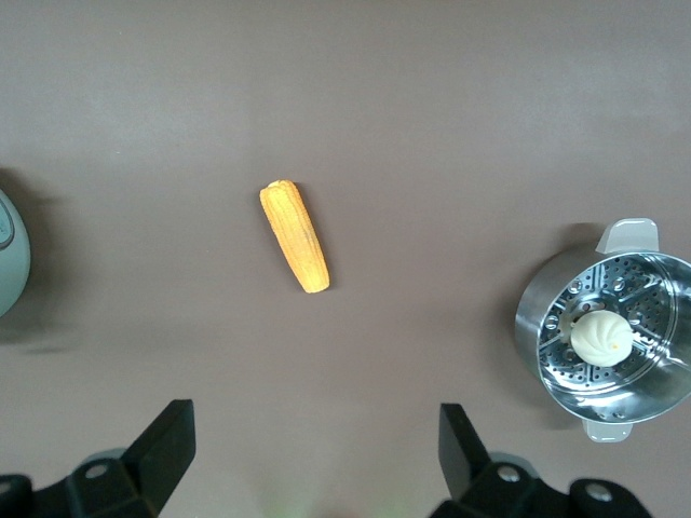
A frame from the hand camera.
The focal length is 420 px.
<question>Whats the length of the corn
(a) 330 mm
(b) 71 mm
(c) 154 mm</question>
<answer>c</answer>
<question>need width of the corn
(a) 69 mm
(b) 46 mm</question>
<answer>b</answer>
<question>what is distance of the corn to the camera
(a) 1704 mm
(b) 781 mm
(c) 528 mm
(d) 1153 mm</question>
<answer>c</answer>
